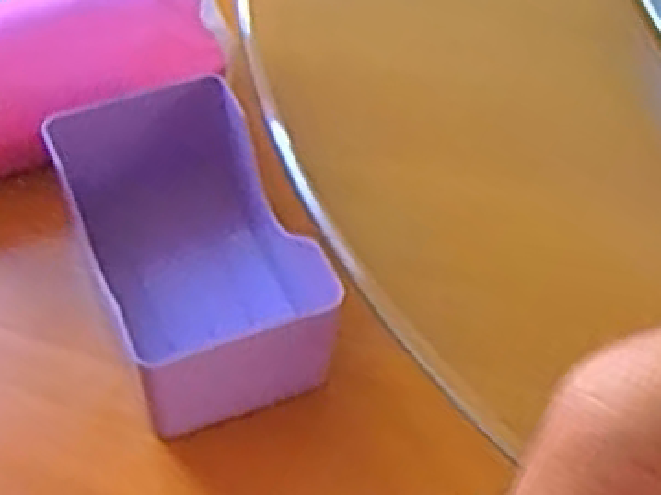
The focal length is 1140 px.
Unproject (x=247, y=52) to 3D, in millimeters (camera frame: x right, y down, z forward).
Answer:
(-42, -99, 577)

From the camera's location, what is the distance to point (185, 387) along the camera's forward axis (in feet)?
1.47

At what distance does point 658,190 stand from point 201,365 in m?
0.28

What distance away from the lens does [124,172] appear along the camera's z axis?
1.692 ft

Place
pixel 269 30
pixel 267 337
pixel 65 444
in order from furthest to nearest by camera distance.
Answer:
pixel 269 30 → pixel 65 444 → pixel 267 337

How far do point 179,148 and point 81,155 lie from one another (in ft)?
0.15

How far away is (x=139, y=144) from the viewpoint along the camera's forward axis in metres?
0.51

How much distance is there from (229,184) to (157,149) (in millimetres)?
36

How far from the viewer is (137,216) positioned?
1.698ft

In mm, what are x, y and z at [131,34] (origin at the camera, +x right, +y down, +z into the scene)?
(-97, -104, 551)

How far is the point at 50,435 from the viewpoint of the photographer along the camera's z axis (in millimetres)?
509

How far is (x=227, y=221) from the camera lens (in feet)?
1.71

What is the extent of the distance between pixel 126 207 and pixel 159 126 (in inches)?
1.58

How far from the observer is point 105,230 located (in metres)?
0.51

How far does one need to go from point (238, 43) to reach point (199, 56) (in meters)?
0.02

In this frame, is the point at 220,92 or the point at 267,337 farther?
the point at 220,92

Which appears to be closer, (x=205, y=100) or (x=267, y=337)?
(x=267, y=337)

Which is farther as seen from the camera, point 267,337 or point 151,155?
point 151,155

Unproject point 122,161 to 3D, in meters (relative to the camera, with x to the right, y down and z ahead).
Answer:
(-0.095, -0.039, 0.514)

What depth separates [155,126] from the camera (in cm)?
51.2

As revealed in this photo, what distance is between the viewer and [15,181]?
21.61 inches

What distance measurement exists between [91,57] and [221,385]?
0.607 ft

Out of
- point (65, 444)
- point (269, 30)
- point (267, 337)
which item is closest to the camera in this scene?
point (267, 337)
